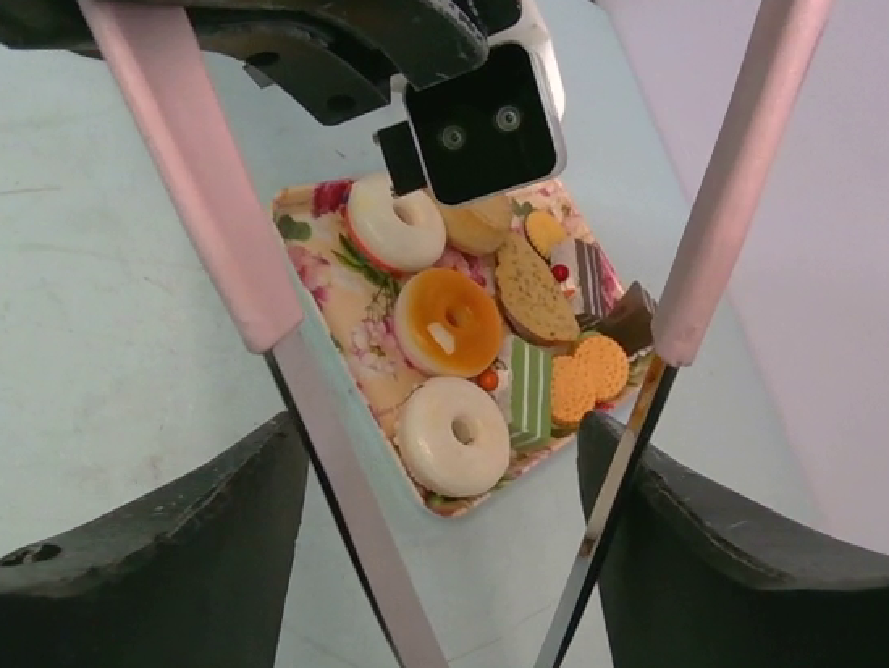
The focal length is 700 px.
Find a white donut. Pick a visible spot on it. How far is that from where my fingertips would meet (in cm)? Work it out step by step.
Where the fingertips would meet: at (436, 426), depth ~ 14.9 cm
White donut: at (451, 426), depth ~ 39.9 cm
Forward = object depth - fingertip depth = 39.9 - 14.9 = 25.0 cm
Right of the fingertips ~ 0.7 cm
Down from the fingertips ~ 3.0 cm
Distance = sqrt(forward**2 + right**2 + down**2) = sqrt(25.0**2 + 0.7**2 + 3.0**2) = 25.2 cm
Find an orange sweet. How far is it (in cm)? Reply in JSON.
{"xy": [446, 317], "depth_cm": 42.1}
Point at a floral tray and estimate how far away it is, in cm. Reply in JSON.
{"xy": [351, 288], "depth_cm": 42.3}
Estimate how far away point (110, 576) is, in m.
0.07
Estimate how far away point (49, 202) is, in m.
0.34
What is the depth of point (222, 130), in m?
0.10
